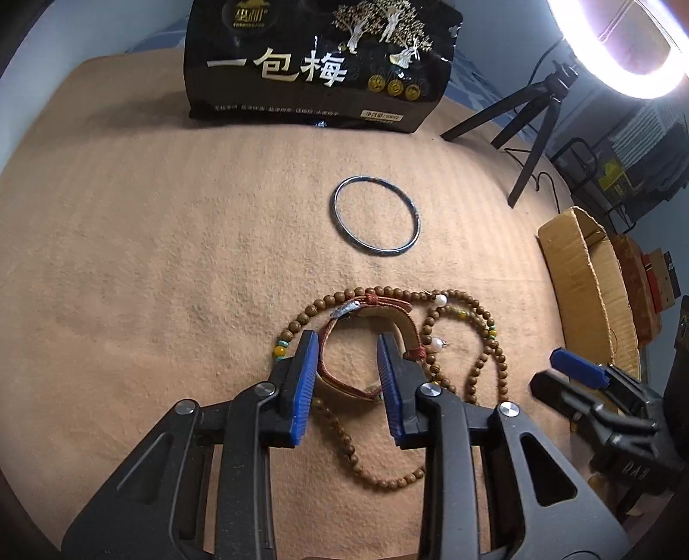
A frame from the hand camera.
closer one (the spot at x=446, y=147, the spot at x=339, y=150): the spot at x=339, y=150
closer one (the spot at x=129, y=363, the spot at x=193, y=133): the spot at x=129, y=363
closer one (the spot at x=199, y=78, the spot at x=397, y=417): the spot at x=397, y=417
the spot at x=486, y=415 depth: 6.7cm
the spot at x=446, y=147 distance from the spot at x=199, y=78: 27.1cm
